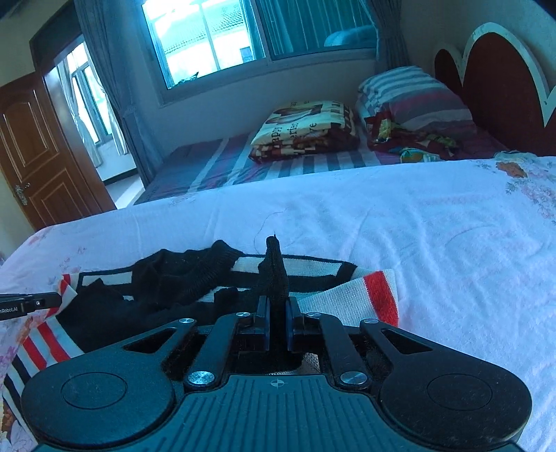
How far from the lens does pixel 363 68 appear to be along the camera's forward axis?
4.504 ft

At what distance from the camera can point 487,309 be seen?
0.554ft

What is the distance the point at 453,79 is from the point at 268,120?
1209mm

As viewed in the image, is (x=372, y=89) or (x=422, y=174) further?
(x=372, y=89)

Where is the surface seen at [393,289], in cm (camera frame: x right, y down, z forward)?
(10.0, 4.1, 20.4)

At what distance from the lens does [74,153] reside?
6.282 ft

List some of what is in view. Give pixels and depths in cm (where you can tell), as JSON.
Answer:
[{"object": "white sheet", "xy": [417, 226], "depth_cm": 27.1}, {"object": "wooden door", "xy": [35, 153]}]

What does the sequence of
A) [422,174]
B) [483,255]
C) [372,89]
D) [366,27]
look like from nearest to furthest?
[483,255] → [422,174] → [372,89] → [366,27]

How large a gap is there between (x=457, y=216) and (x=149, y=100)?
208.3cm

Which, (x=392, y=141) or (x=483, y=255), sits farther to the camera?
(x=392, y=141)

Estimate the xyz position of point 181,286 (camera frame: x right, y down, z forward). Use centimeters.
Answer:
(-10.6, 5.1, 27.6)

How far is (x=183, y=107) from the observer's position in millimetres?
1644

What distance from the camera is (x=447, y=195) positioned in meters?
0.30

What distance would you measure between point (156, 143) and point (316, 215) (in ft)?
6.32

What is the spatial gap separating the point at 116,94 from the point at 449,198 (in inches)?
81.57

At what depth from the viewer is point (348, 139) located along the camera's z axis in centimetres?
105.8

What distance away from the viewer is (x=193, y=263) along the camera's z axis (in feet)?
0.99

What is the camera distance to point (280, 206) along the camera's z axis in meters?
0.37
